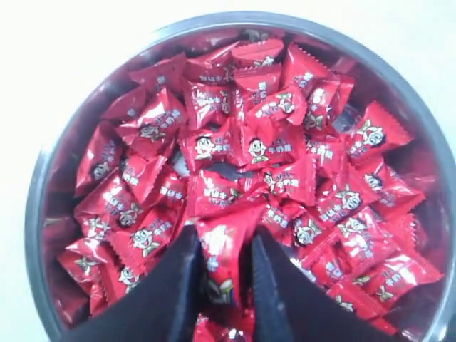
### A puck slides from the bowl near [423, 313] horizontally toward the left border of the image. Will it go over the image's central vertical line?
Yes

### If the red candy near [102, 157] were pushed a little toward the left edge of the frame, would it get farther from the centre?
Yes

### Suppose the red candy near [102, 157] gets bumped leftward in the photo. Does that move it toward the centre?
No

